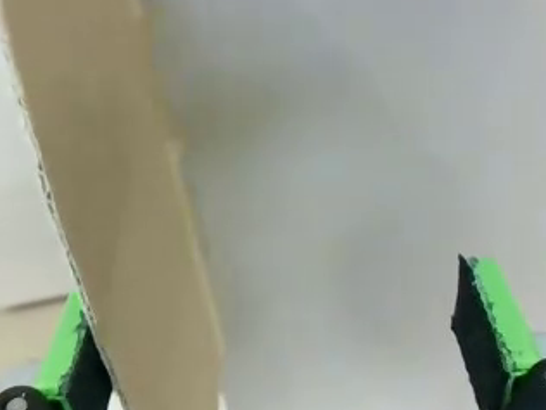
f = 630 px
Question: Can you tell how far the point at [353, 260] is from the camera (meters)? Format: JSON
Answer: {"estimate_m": 0.383}

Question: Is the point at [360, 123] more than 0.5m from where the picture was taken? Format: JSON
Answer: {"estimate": false}

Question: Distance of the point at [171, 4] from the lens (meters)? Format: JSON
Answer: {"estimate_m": 0.320}

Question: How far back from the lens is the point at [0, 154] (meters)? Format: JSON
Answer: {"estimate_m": 0.328}

